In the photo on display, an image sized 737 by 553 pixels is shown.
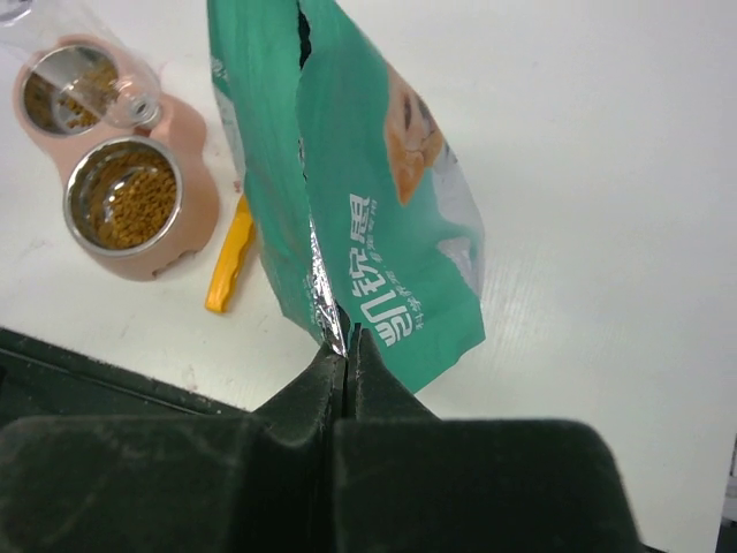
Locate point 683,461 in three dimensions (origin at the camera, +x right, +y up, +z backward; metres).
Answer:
(0.303, -0.177, -0.435)

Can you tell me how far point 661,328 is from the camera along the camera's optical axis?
45.6 centimetres

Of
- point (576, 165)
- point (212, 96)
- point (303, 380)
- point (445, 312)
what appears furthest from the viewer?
point (212, 96)

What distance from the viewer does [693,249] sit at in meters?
0.466

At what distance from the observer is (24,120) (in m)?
0.501

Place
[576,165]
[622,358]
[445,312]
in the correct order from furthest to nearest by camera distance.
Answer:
[576,165]
[622,358]
[445,312]

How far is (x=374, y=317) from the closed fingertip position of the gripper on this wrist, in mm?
27

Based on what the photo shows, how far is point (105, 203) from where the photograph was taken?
0.508m

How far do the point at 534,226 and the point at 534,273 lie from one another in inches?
2.03

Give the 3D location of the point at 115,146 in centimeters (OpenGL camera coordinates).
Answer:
(-27.9, 14.4, -48.7)

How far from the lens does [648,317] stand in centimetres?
45.9

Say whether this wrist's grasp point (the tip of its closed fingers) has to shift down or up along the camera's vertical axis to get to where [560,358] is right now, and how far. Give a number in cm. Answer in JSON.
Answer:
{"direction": "down", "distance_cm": 6.2}

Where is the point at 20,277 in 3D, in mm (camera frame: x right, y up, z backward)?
(-414, 2, -526)

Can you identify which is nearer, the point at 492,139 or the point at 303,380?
the point at 303,380

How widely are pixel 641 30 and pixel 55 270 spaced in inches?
28.80

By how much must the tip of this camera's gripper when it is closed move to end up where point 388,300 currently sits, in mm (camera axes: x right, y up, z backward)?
(13, 11, -34)

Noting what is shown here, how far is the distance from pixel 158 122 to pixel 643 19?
55.7cm

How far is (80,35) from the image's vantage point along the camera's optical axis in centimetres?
37.2

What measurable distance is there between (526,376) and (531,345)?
0.032 meters

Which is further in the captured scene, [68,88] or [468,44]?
[468,44]

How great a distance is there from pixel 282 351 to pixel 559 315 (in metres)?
0.293

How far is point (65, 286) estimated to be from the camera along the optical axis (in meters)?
0.519

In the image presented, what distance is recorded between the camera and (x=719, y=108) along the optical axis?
48.7 centimetres

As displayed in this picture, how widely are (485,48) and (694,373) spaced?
16.41 inches

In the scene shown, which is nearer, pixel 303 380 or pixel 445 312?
pixel 303 380

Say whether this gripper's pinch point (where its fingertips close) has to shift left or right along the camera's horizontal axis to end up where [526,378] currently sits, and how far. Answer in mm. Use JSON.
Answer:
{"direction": "right", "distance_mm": 164}

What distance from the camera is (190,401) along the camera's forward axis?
0.486m
